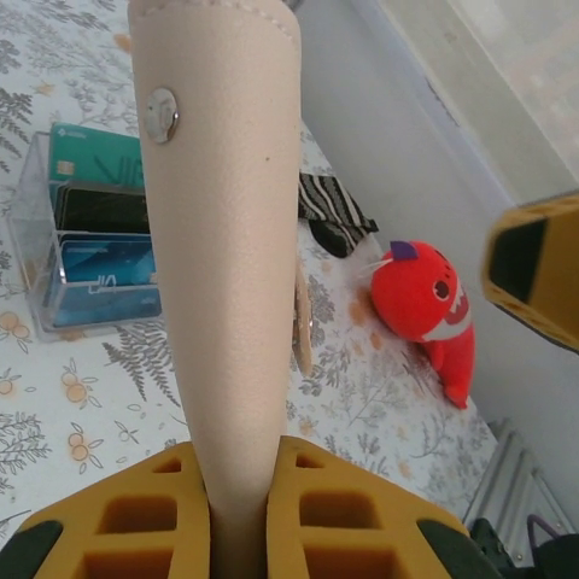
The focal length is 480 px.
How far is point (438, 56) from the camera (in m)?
0.684
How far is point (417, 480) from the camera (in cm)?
48.6
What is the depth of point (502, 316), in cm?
69.4
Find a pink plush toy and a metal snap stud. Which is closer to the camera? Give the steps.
Pink plush toy: pixel (417, 294), depth ≈ 53.8 cm
Metal snap stud: pixel (163, 115), depth ≈ 5.8 cm
Depths: 5.8 < 53.8
Closer to the camera: metal snap stud
